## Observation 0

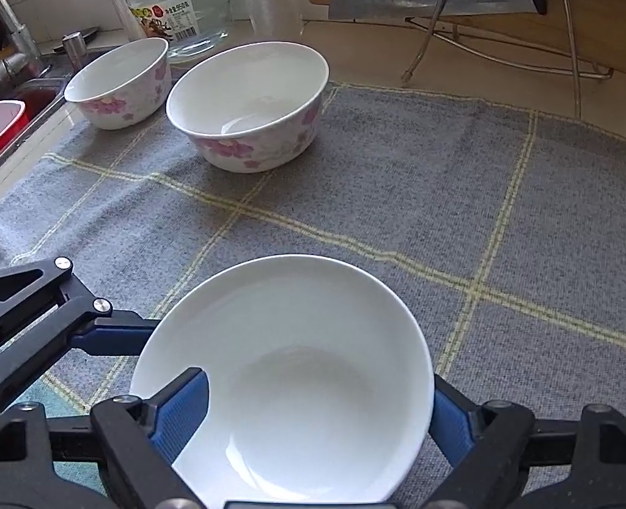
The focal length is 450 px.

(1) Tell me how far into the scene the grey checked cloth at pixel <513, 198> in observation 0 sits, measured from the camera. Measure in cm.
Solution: 24.9
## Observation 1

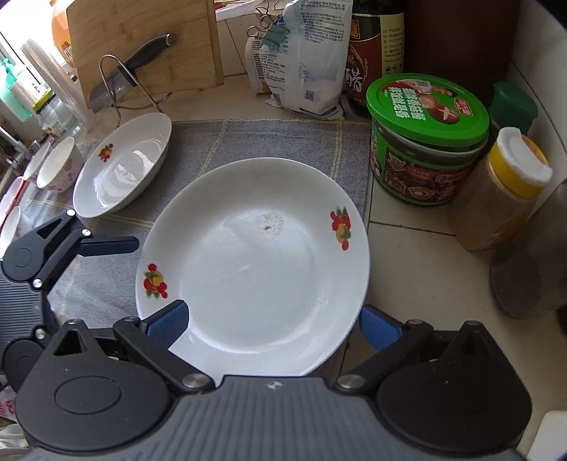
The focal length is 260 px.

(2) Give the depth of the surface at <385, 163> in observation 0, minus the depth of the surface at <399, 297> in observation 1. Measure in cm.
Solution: 10.4
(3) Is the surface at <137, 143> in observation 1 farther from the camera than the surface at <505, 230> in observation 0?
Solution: Yes
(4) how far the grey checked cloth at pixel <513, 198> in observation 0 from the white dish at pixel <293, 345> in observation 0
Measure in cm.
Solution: 16.7
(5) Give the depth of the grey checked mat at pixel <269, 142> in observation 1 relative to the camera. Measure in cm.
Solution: 27.5
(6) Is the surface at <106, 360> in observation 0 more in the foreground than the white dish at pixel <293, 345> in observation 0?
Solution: No
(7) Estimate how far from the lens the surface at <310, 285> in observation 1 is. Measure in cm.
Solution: 17.6
